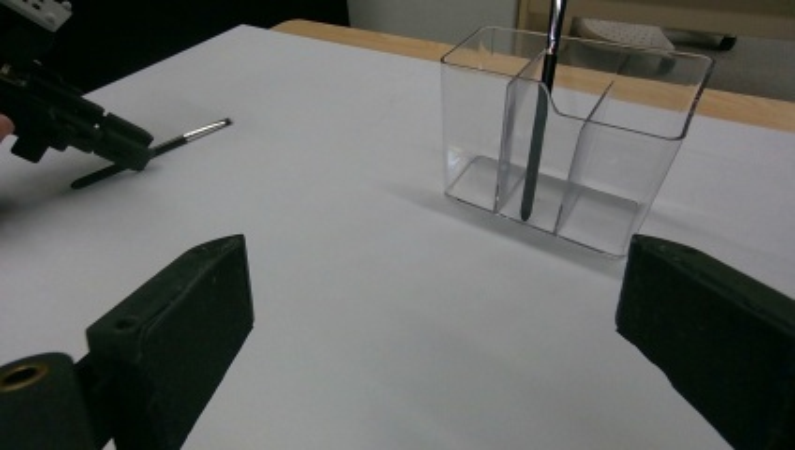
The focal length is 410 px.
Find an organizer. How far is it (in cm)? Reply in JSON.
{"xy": [591, 205], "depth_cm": 23.1}
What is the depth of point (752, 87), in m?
1.46
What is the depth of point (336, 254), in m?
0.27
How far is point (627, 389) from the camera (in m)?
0.19
